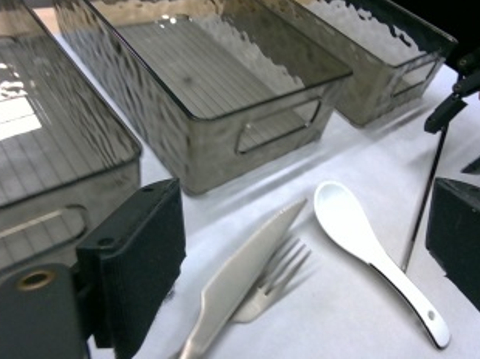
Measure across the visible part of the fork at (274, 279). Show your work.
Real span ≈ 6.5 cm
Endpoints: (247, 322), (298, 244)
Span in pixels = √((298 − 247)² + (322 − 244)²) = 93 px
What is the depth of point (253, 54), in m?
0.365
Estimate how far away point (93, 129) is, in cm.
22.2
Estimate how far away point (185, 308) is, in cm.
19.7
